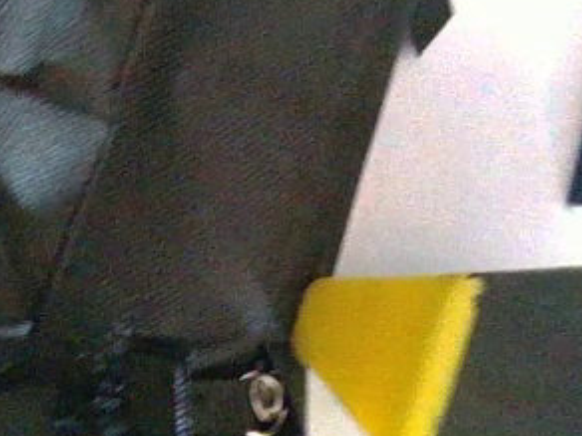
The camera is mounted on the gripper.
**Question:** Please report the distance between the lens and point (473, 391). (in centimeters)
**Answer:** ~12.6 cm

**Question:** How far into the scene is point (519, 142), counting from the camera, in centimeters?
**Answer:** ~24.3 cm

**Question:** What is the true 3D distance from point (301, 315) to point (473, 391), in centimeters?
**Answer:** ~4.5 cm

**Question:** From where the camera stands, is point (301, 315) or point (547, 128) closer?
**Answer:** Point (301, 315)

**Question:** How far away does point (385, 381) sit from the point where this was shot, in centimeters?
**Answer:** ~13.3 cm

